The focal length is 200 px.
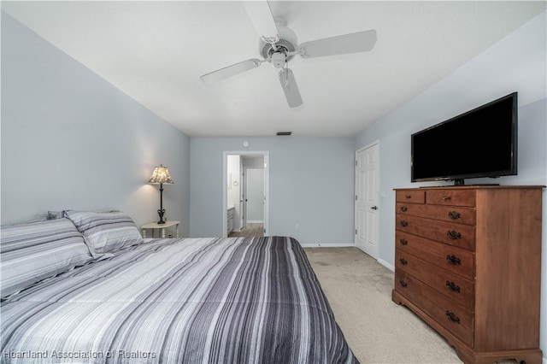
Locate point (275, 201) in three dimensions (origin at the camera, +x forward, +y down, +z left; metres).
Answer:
(4.41, 0.42, -0.05)

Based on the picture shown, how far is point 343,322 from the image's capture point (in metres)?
1.82

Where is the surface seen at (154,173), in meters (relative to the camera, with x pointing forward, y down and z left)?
(2.78, -0.12, 1.65)

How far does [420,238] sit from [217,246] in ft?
6.08

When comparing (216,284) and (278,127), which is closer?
(216,284)

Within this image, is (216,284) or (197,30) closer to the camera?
(216,284)

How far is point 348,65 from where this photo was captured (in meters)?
1.86

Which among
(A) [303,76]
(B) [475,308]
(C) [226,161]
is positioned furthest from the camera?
(C) [226,161]

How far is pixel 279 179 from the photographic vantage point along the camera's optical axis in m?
4.43

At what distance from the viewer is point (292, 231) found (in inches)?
173

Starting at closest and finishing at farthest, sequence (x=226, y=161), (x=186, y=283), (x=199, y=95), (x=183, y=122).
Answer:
(x=186, y=283), (x=199, y=95), (x=183, y=122), (x=226, y=161)

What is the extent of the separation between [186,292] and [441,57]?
8.64ft

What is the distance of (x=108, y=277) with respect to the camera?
1188 millimetres

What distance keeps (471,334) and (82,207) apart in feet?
10.7

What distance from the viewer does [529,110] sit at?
1.41 metres

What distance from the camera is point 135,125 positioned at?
2607mm

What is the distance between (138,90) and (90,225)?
161cm

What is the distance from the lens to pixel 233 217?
589cm

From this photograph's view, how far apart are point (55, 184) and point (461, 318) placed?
328 centimetres

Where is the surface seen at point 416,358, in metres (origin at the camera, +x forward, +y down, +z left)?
(1.44, 1.27, -1.03)

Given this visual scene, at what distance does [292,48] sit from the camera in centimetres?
135

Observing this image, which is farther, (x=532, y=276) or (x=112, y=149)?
(x=112, y=149)

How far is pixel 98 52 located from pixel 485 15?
116 inches
